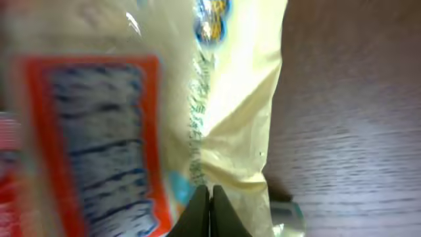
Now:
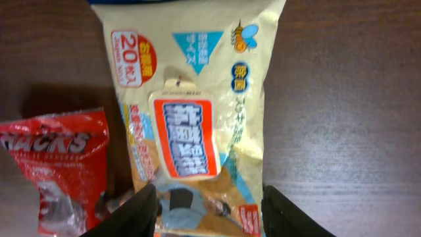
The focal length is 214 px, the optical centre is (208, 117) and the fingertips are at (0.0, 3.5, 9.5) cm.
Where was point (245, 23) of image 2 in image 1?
out of view
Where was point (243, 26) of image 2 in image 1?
out of view
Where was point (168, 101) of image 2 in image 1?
[59, 63]
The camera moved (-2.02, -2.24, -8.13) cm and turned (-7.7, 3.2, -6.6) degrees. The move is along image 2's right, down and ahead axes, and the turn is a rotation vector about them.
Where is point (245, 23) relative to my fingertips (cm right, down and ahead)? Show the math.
Same point in image 1: out of view, so can't triangulate
Depth by eye ≈ 12.7 cm
Right of the camera = (x − centre x) × depth ÷ focal length = (245 − 208) × 12.7 ÷ 214 = 2.2 cm
Down from the camera = (y − centre y) × depth ÷ focal length = (23 − 117) × 12.7 ÷ 214 = -5.6 cm
Offset = (right, down, depth) − fingertips = (2.2, -5.6, 12.7) − (0.0, 3.5, 9.5) = (2.2, -9.1, 3.2) cm
Between the fingers? no
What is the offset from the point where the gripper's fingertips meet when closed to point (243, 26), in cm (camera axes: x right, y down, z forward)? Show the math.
Same point in image 1: out of view, so can't triangulate
Depth by eye ≈ 12.8 cm
Right of the camera = (x − centre x) × depth ÷ focal length = (243 − 208) × 12.8 ÷ 214 = 2.1 cm
Down from the camera = (y − centre y) × depth ÷ focal length = (26 − 117) × 12.8 ÷ 214 = -5.4 cm
Offset = (right, down, depth) − fingertips = (2.1, -5.4, 12.8) − (0.0, 3.5, 9.5) = (2.1, -8.9, 3.3) cm
Between the fingers? no
